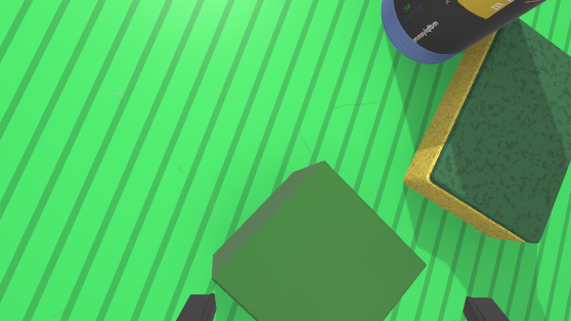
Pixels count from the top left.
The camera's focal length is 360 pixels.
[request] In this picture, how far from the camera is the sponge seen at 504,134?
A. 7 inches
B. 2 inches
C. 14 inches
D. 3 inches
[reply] A
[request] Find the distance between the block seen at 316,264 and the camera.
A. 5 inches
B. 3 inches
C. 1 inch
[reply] A
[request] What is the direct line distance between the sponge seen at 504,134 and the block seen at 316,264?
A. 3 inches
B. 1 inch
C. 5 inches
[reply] C
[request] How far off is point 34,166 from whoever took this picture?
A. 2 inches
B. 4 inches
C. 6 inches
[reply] C
